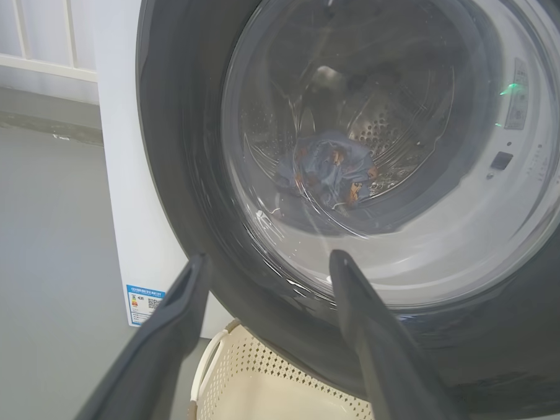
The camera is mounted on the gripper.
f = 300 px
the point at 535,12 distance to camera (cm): 26
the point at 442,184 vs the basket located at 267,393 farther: basket located at 267,393
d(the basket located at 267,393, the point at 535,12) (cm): 63
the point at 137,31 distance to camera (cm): 29
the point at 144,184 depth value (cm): 39
